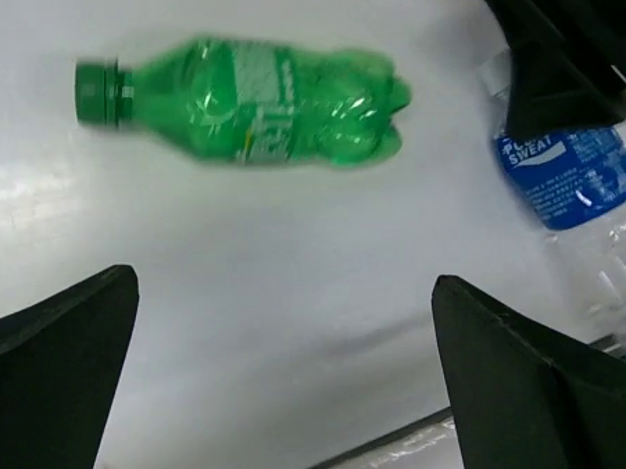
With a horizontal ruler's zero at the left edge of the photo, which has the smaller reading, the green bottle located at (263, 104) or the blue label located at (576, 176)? the green bottle
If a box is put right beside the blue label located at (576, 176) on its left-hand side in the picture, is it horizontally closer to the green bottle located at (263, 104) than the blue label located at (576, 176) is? yes
